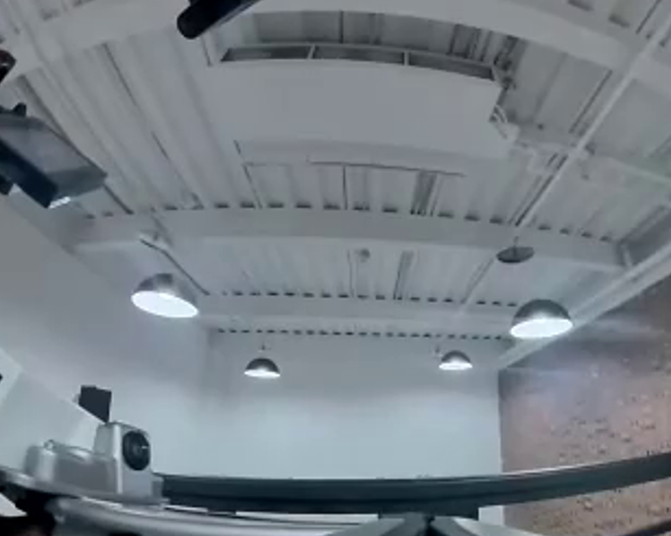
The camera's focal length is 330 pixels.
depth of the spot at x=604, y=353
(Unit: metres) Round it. Looks like 2.63 metres.
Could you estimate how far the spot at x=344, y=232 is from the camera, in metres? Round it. The depth is 2.77 metres.
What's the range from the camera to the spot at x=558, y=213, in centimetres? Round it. That's 247 centimetres.
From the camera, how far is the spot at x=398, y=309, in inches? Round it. About 173 inches.
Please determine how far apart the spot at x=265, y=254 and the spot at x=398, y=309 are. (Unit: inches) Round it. Best guess: 73 inches.
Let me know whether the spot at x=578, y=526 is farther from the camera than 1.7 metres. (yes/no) Yes
